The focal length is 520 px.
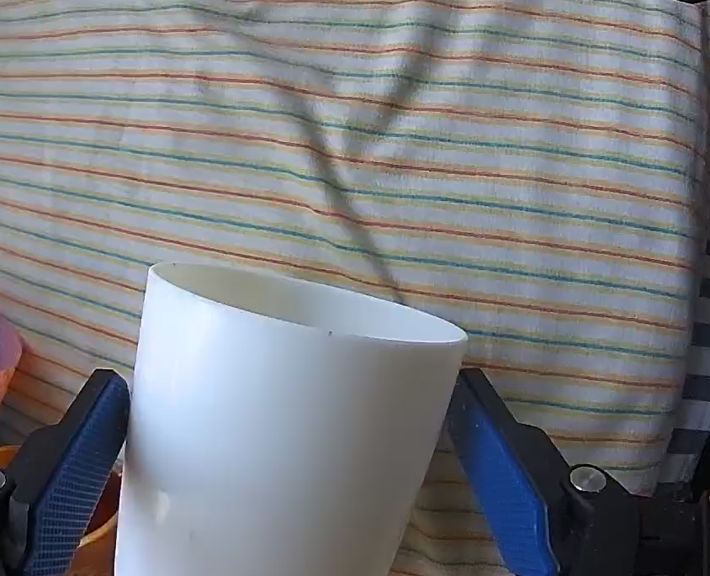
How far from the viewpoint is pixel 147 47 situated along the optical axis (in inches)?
6.28

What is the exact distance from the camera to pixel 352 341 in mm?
83

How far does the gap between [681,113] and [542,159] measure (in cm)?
5.4

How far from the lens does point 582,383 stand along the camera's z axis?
0.143 metres

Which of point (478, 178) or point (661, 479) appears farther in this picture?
point (661, 479)

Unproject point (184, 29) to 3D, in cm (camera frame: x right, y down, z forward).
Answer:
(-5.7, -8.9, 15.6)

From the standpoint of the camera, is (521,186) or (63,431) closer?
(63,431)

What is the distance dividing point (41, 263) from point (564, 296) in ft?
0.597

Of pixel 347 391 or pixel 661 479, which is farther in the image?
pixel 661 479

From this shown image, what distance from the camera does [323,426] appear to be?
85 mm

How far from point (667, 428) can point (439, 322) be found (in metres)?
0.098

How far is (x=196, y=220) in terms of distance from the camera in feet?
0.522

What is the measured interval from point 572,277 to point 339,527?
0.096 meters

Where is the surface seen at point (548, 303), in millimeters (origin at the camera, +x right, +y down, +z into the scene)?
(57, 5, 144)

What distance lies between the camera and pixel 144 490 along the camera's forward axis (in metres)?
0.094

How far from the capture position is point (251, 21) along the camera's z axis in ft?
0.506

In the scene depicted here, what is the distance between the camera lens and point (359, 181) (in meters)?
0.151
